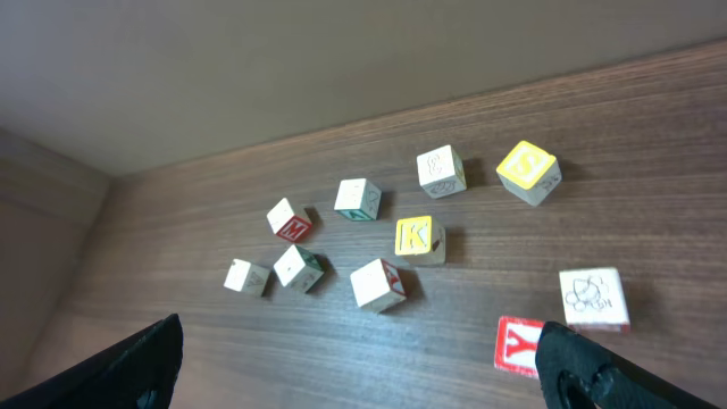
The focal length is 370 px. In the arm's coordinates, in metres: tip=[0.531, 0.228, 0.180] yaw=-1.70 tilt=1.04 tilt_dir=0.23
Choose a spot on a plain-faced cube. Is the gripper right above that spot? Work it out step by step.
Plain-faced cube: at (379, 294)
Where the gripper would land: (512, 381)
Gap right in the picture ≈ -0.080 m
Gap up in the picture ≈ 0.060 m
Picture right, in the arm's axes = (cos(yaw), sin(yaw)) = (cos(-1.70), sin(-1.70)) = (-0.129, -0.992)
Picture up, in the arm's axes = (-sin(yaw), cos(yaw)) = (0.992, -0.129)
Move = gap right × picture right + gap up × picture up = -0.080 × (-0.129, -0.992) + 0.060 × (0.992, -0.129) = (0.070, 0.072) m
Goal = tip + move = (0.531, 0.228) + (0.070, 0.072) = (0.601, 0.300) m
Length of the move = √(0.070² + 0.072²) = 0.100 m
Lined up (within 0.02 m)? 0.100 ≥ 0.02, so no
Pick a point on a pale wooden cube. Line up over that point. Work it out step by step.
Pale wooden cube: at (299, 270)
Where the gripper would land: (512, 381)
Gap right in the picture ≈ -0.165 m
Gap up in the picture ≈ 0.095 m
Picture right, in the arm's axes = (cos(yaw), sin(yaw)) = (cos(-1.70), sin(-1.70)) = (-0.129, -0.992)
Picture up, in the arm's axes = (-sin(yaw), cos(yaw)) = (0.992, -0.129)
Move = gap right × picture right + gap up × picture up = -0.165 × (-0.129, -0.992) + 0.095 × (0.992, -0.129) = (0.116, 0.151) m
Goal = tip + move = (0.531, 0.228) + (0.116, 0.151) = (0.647, 0.379) m
Length of the move = √(0.116² + 0.151²) = 0.190 m
Lined up before moving (within 0.02 m)? 0.190 ≥ 0.02, so no
